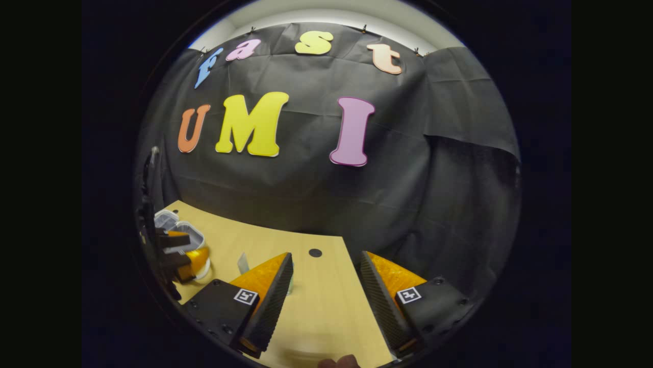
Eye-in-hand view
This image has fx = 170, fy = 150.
Operator: For this image, determine the depth of the point at (279, 207). [centimeters] Use a full sentence.
Robot: The range from the camera to the point at (279, 207) is 71.5 centimeters.
Operator: For this image, determine the depth of the point at (378, 147). [centimeters] Use a full sentence.
Robot: The range from the camera to the point at (378, 147) is 71.8 centimeters.
Operator: For this image, determine the depth of the point at (395, 204). [centimeters] Use a full sentence.
Robot: The range from the camera to the point at (395, 204) is 80.1 centimeters.
Operator: For this image, determine the depth of the point at (371, 94). [centimeters] Use a full sentence.
Robot: The range from the camera to the point at (371, 94) is 64.4 centimeters.
Operator: For this image, determine the depth of the point at (290, 221). [centimeters] Use a full sentence.
Robot: The range from the camera to the point at (290, 221) is 74.0 centimeters.
Operator: For this image, determine the depth of the point at (221, 179). [centimeters] Use a full sentence.
Robot: The range from the camera to the point at (221, 179) is 65.4 centimeters.
Operator: Tell me how far into the scene the point at (371, 112) sits, measured from the camera. [centimeters] Use a full sentence.
Robot: The point at (371, 112) sits 64.4 centimeters from the camera.
